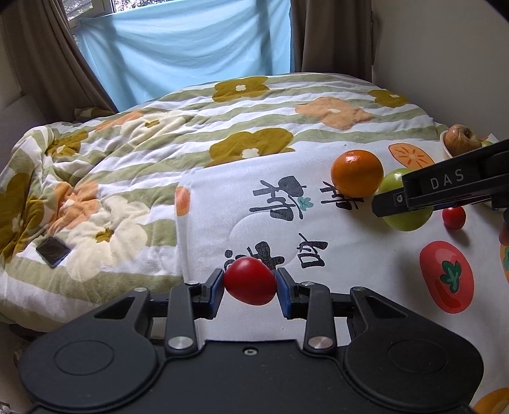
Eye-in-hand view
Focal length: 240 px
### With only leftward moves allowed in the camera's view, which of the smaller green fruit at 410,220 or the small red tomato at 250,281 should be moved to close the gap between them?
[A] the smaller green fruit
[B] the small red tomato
A

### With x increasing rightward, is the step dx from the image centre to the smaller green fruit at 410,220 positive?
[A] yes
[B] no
A

